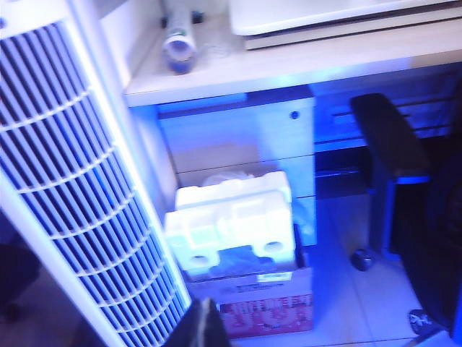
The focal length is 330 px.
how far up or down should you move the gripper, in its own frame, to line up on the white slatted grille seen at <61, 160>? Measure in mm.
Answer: down by 69 mm
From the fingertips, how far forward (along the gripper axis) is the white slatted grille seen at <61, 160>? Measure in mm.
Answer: ~230 mm
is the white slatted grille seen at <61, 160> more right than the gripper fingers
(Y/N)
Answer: N
